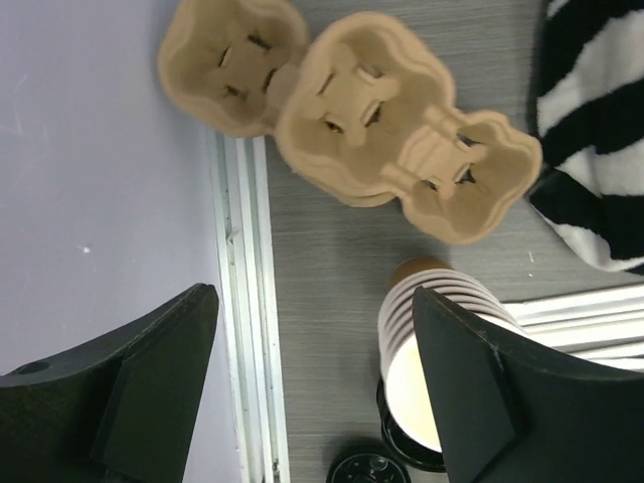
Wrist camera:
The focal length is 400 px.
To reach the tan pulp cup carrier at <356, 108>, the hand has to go right.
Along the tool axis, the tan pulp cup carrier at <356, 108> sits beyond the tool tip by eighteen centimetres.
